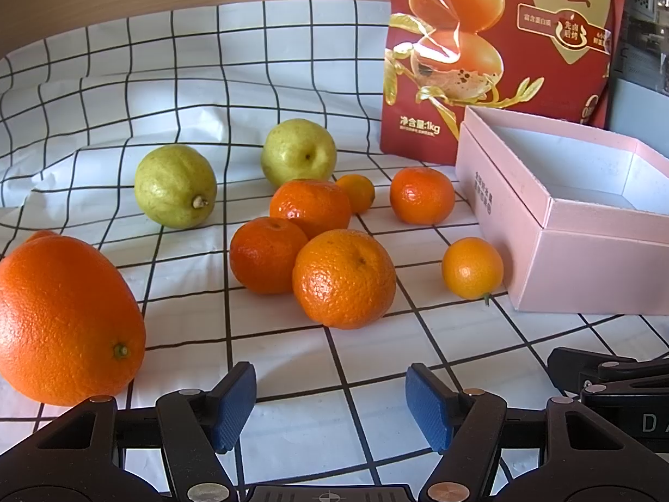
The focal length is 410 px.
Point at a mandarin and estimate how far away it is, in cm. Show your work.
Pixel: (343, 272)
Opposite edges: (293, 279), (395, 279)
Size in the image = 395 - 293 = 102 px
Physical size ≈ 4.6 cm
Distance from the camera = focal length × physical size / size in the image = 410 × 4.6 / 102 = 18.5 cm
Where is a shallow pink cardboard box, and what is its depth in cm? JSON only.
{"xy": [588, 215], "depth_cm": 17.0}
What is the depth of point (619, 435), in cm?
6.6
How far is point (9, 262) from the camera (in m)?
0.126
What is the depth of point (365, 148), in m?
0.394
